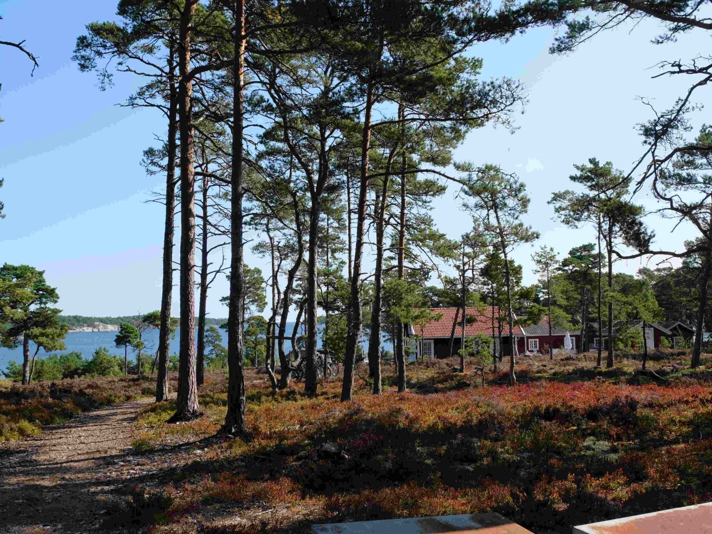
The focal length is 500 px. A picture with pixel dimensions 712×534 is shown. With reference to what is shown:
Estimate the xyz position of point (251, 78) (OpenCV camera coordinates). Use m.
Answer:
(-3.40, -6.10, 16.12)

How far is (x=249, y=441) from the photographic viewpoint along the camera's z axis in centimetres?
1023

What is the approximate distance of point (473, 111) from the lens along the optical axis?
44.5ft

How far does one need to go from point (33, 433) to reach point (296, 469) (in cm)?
836

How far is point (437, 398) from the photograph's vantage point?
1657 cm

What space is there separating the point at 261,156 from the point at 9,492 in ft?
45.6

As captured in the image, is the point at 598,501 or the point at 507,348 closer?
the point at 598,501

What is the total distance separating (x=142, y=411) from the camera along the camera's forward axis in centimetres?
1568

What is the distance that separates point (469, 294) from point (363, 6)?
30.5 meters

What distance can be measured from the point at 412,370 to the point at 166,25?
28.2 metres

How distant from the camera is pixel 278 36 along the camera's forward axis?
12741 mm

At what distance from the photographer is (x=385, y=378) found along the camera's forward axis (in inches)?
1149

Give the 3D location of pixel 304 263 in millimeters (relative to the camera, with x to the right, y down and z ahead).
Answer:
(-3360, -244, 32242)

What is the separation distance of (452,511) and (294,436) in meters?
5.07

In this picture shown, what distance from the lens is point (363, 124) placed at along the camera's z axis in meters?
17.6

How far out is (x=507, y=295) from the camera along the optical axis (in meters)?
28.6

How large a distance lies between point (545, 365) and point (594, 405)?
25.6 m

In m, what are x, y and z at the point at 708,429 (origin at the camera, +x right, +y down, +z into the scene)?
(6.54, 3.03, 9.94)

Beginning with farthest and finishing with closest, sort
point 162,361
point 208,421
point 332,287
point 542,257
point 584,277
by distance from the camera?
point 542,257 > point 584,277 > point 332,287 > point 162,361 > point 208,421

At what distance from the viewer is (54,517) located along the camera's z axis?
5907mm

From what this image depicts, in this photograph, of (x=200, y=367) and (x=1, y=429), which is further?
(x=200, y=367)

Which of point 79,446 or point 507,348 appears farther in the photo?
point 507,348

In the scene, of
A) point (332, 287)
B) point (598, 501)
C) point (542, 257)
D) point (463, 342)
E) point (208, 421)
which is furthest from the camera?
point (542, 257)
